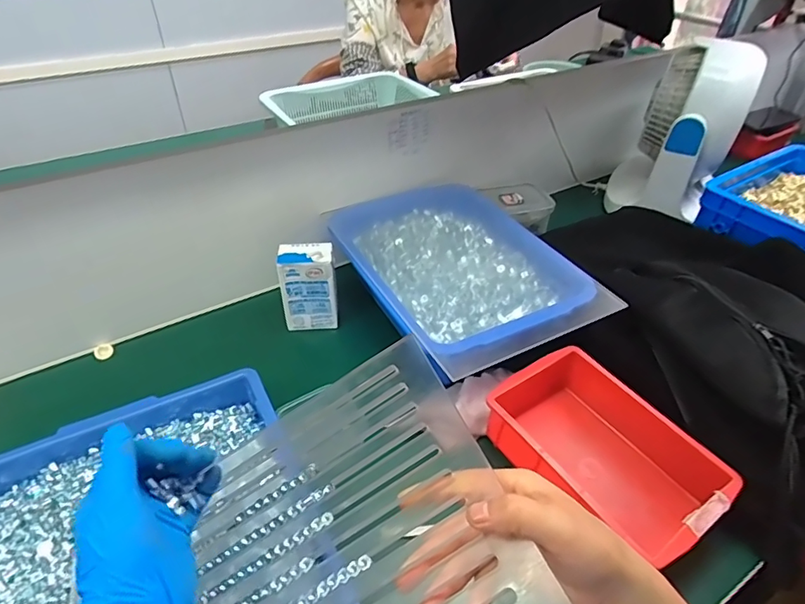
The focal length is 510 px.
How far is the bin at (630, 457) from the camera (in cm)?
48.2
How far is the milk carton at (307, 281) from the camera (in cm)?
63.6
